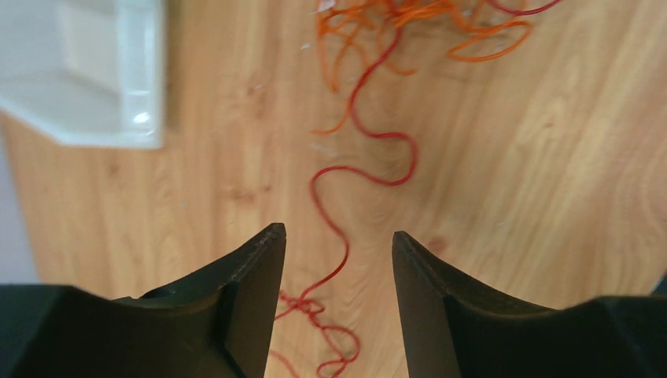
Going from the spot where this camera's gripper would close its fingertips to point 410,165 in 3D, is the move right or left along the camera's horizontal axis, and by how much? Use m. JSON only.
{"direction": "right", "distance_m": 0.047}

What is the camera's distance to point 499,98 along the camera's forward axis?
18.8cm

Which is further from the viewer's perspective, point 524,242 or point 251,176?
point 251,176

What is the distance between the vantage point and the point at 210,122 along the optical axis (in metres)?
0.287

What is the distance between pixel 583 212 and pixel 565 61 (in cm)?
8.2

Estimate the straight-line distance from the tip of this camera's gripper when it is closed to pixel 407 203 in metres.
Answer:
0.096

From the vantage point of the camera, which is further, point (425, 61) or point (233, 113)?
point (233, 113)

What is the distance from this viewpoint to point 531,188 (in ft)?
0.640

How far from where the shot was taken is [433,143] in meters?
0.212

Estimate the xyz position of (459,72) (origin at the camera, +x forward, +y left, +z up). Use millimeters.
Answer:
(193, -69, 68)

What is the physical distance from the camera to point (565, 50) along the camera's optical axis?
168mm

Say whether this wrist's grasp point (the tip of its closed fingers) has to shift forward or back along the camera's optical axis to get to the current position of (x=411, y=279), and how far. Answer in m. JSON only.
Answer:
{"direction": "back", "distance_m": 0.044}

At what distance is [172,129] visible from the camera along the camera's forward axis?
1.017 feet

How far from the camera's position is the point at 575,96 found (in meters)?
0.172

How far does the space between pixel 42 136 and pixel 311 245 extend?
1.267 feet

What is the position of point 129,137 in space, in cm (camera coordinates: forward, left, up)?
(27.0, 16.9, 4.4)

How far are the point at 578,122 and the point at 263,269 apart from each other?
174mm

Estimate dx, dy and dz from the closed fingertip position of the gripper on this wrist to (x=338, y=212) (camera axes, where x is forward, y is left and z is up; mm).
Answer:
(110, 0, 3)

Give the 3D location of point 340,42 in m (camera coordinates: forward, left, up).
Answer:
(0.217, 0.000, 0.096)

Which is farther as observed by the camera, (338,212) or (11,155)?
(11,155)

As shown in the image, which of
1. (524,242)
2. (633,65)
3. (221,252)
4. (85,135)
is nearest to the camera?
(633,65)

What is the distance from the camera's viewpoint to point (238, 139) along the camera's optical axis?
0.280 m

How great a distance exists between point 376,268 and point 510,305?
0.191 m

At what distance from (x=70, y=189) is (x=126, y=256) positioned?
11.4 centimetres

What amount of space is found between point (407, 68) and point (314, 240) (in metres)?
0.149

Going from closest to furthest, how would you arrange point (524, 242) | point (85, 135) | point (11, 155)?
point (524, 242)
point (85, 135)
point (11, 155)

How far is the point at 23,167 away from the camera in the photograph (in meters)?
0.463
